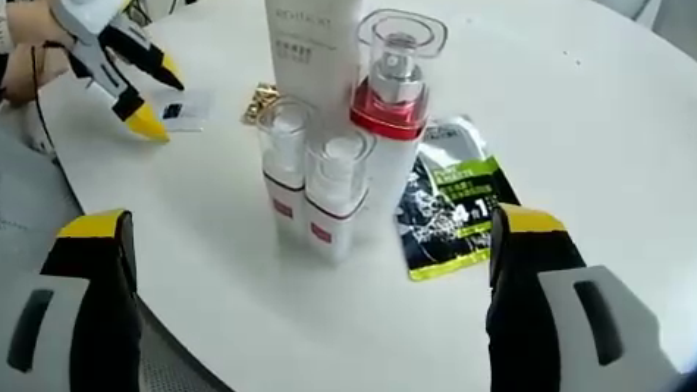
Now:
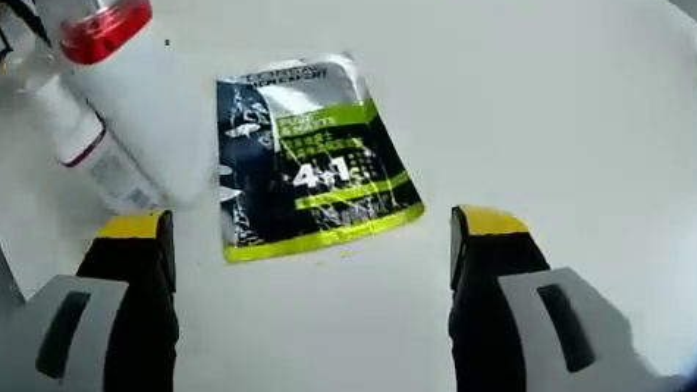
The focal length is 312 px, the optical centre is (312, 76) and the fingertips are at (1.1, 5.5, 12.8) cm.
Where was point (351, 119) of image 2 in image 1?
[481, 171]
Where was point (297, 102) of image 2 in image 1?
[441, 156]
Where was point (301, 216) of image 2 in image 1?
[461, 244]
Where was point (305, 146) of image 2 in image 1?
[456, 191]
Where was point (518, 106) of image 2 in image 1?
[582, 161]
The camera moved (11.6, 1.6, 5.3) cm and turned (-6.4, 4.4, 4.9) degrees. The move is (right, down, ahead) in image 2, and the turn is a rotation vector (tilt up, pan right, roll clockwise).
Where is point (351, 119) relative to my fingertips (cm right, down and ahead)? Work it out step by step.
Match in image 1: (481, 171)
Lens distortion: too large to triangulate
Depth by eye ~ 21.4 cm
Right of the camera = (x - centre x) * depth / focal length = (351 - 312) * 21.4 / 312 = 2.7 cm
Down from the camera = (y - centre y) * depth / focal length = (119 - 76) * 21.4 / 312 = 2.9 cm
Offset = (right, down, depth) - fingertips = (2.7, 2.9, 21.4) - (1.1, 5.5, 12.8) = (1.6, -2.6, 8.6) cm
Would closing now pinch that exact spot? no
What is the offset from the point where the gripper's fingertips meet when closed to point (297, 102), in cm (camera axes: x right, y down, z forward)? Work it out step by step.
Match in image 1: (441, 156)
Lens distortion: too large to triangulate
Depth by eye ~ 23.0 cm
Right of the camera = (x - centre x) * depth / focal length = (297 - 312) * 23.0 / 312 = -1.1 cm
Down from the camera = (y - centre y) * depth / focal length = (102 - 76) * 23.0 / 312 = 1.9 cm
Offset = (right, down, depth) - fingertips = (-1.1, 1.9, 23.0) - (1.1, 5.5, 12.8) = (-2.2, -3.6, 10.2) cm
Would closing now pinch that exact spot? no
